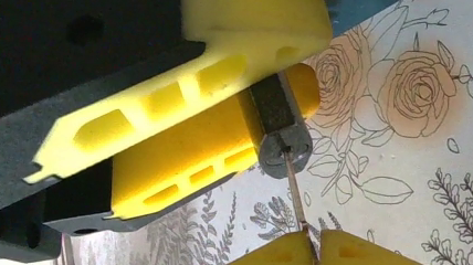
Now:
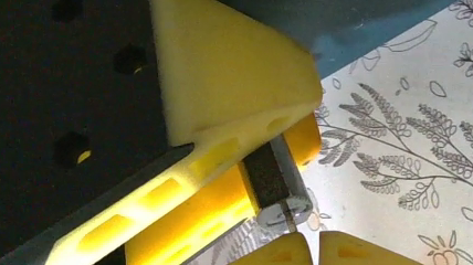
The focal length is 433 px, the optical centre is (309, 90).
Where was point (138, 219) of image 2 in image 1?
moved
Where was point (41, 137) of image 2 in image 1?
moved
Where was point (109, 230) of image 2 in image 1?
moved
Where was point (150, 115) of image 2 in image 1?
moved
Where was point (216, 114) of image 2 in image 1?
moved
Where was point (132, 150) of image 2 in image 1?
moved
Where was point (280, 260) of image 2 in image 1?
on the gripper
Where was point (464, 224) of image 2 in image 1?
out of view
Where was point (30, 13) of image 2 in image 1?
moved
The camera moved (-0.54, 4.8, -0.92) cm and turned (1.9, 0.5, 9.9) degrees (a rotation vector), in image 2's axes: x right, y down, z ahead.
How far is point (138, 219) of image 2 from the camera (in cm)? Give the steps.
Same point in image 1: it moved, so can't triangulate
Depth by eye: about 8.1 cm
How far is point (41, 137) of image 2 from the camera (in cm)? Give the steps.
Same point in image 1: it moved, so can't triangulate
Depth by eye: about 6.9 cm
